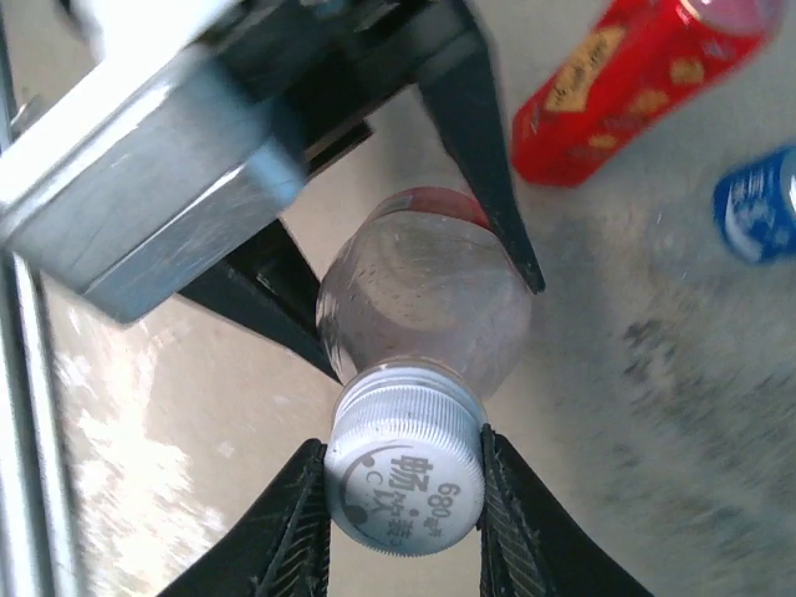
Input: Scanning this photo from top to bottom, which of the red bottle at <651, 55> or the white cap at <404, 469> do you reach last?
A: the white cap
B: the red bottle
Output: A
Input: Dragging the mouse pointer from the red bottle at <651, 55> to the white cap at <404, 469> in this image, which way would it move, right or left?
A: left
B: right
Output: A
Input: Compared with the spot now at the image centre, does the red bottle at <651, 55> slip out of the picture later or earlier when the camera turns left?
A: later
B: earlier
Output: B
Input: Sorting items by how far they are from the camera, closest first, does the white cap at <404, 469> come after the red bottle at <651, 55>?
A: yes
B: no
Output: B
